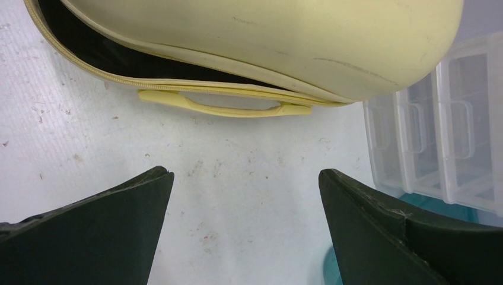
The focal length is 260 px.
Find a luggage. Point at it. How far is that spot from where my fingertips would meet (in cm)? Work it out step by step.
Where the fingertips would meet: at (244, 173), depth: about 14.9 cm
Luggage: at (304, 53), depth: about 22.5 cm
Forward = object depth - fingertip depth = 22.5 - 14.9 = 7.6 cm
Right of the fingertips: about 5.1 cm
Down from the fingertips: about -9.5 cm
Distance = sqrt(forward^2 + right^2 + down^2) = sqrt(7.6^2 + 5.1^2 + (-9.5)^2) = 13.2 cm
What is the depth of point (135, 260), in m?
0.106
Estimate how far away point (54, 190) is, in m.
0.308
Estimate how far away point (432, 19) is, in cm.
21.8
